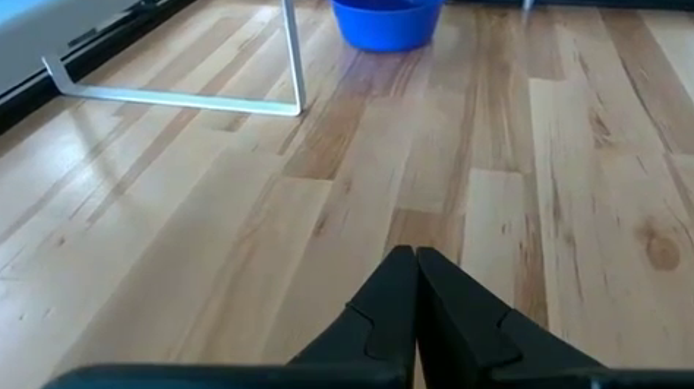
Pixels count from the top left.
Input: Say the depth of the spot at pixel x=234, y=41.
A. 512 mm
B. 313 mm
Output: A.
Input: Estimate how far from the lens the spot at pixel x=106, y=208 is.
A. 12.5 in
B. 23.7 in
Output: A.
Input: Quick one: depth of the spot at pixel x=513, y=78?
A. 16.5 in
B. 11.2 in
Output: A.
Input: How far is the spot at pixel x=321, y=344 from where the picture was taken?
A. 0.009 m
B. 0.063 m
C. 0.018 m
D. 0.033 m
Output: B.
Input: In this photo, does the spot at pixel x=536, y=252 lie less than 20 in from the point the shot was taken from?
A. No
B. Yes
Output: B.
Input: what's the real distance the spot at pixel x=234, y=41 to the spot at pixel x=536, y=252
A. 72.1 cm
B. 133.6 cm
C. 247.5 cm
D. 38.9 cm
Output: D.
